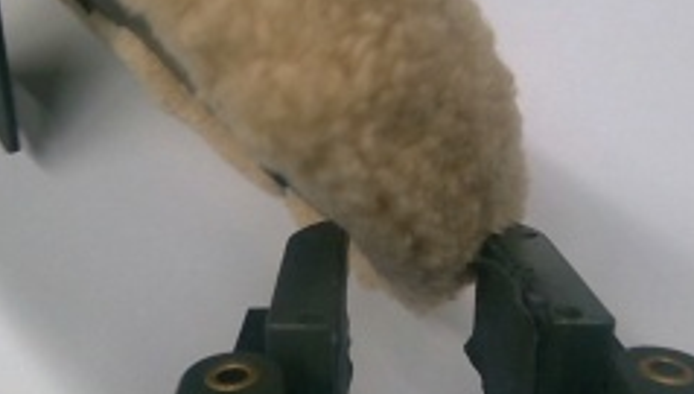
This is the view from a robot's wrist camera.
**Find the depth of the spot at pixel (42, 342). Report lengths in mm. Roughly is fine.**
168 mm.

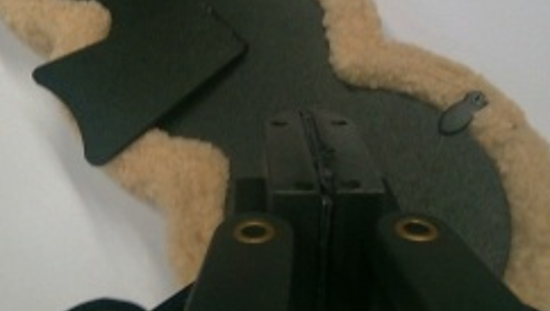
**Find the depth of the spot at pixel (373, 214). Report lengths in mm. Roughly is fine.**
82 mm.

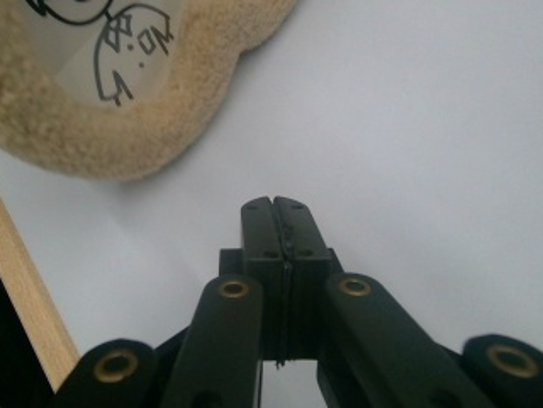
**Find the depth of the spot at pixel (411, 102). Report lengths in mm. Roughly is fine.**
196 mm.

